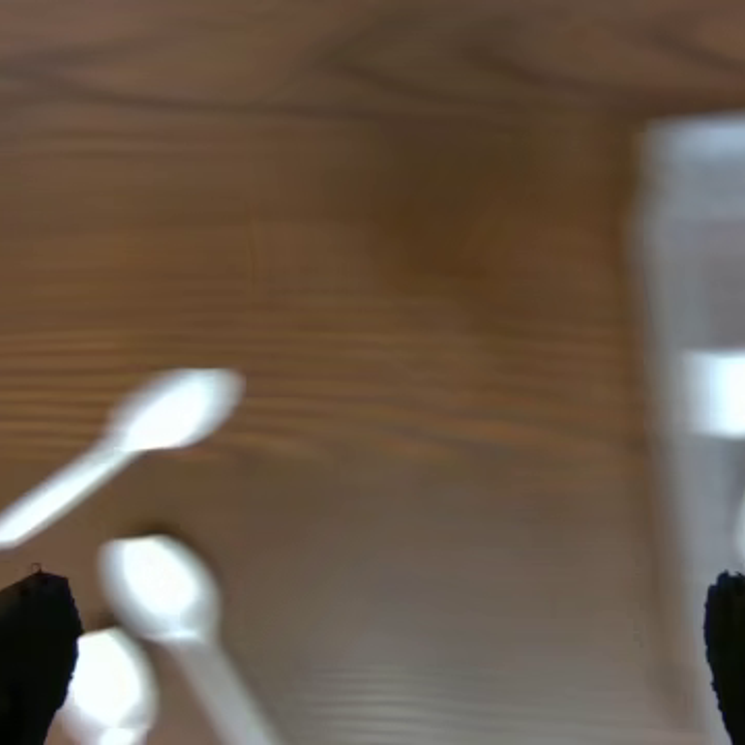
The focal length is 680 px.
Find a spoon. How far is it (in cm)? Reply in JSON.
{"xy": [179, 406], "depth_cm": 39.5}
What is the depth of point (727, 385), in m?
0.366
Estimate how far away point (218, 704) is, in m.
0.370
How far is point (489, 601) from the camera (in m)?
0.363
